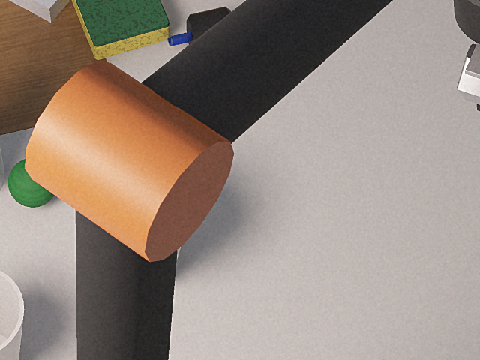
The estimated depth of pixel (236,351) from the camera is 1.3m.
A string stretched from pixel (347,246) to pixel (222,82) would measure 0.6m.
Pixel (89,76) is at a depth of 0.7m.
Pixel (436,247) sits 1.3m from the camera.
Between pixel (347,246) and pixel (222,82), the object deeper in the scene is pixel (347,246).
